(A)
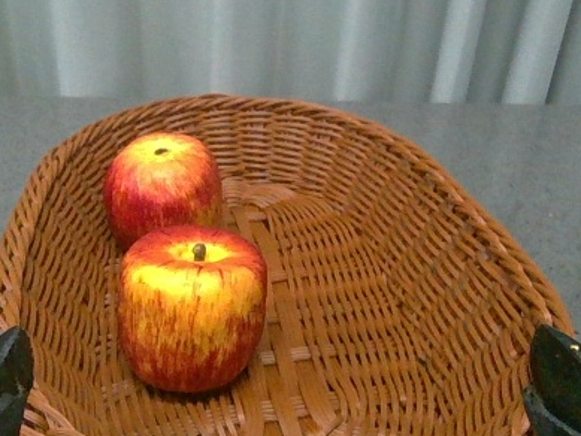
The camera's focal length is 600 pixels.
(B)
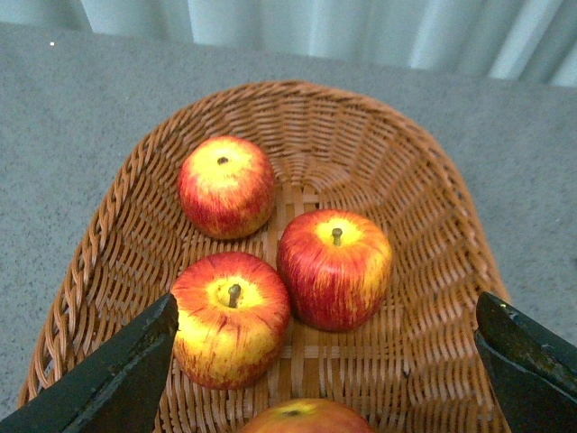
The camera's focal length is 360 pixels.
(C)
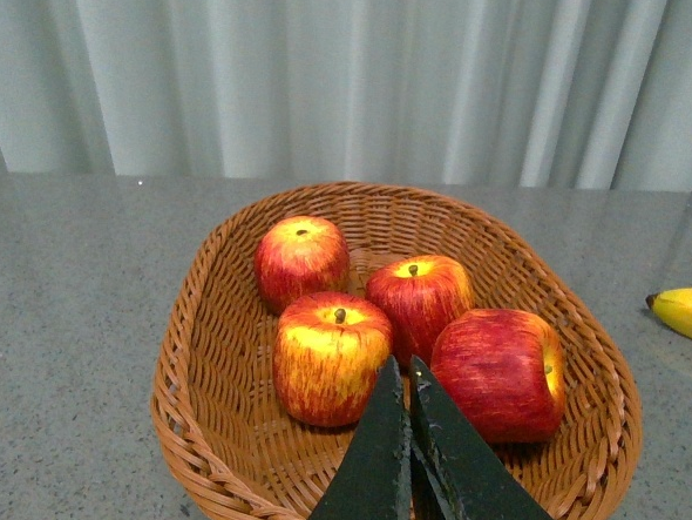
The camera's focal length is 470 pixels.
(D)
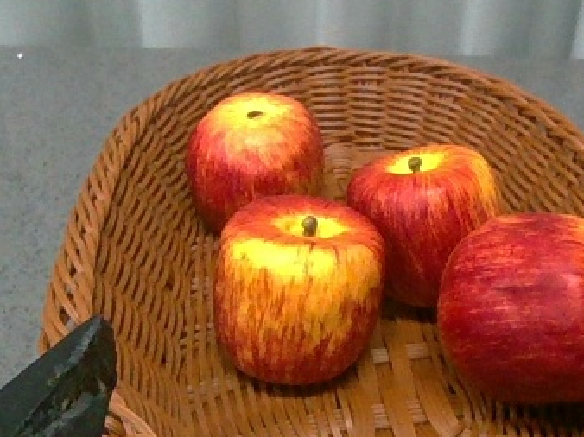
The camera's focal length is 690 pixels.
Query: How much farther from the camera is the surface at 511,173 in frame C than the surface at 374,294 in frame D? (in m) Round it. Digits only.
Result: 0.40
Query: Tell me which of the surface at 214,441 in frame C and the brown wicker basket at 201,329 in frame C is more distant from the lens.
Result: brown wicker basket at 201,329 in frame C
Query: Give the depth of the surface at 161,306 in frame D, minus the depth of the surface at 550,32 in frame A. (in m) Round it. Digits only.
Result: -0.35
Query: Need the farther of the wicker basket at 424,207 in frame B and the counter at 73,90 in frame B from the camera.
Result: counter
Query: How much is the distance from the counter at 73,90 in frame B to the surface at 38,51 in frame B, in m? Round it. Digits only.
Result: 0.13
